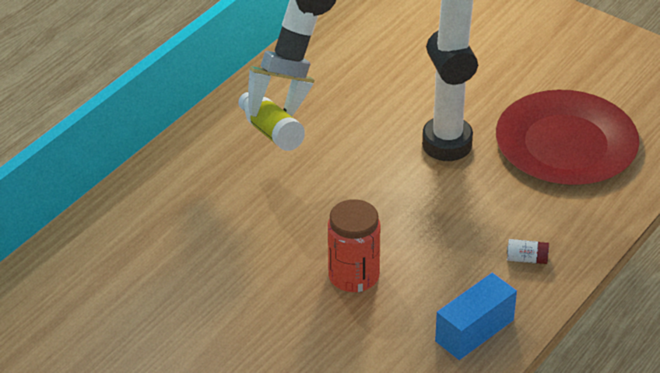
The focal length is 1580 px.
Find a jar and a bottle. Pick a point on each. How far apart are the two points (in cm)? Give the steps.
Jar: at (353, 245), depth ≈ 228.7 cm
Bottle: at (275, 123), depth ≈ 238.4 cm
Difference across the image ≈ 21.5 cm
Depth difference = 238.4 - 228.7 = 9.7 cm
Total distance = √(difference across the image² + depth difference²) = √(21.5² + 9.7²) = 23.6 cm
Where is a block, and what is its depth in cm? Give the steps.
Position in the image: (475, 315)
Opposite edges: (438, 343), (513, 287)
Span in pixels = √((513 - 438)² + (343 - 287)²) = 94 px
Real span ≈ 13.4 cm
Depth = focal length × real span / span in pixels = 1580 × 13.4 / 94 = 225.2 cm
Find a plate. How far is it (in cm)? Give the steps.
Position in the image: (567, 137)
Opposite edges: (495, 132), (639, 141)
Span in pixels = √((639 - 495)² + (141 - 132)²) = 144 px
Real span ≈ 23.3 cm
Depth = focal length × real span / span in pixels = 1580 × 23.3 / 144 = 255.7 cm
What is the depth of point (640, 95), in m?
2.684
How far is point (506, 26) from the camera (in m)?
2.828
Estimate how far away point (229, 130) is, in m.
2.632
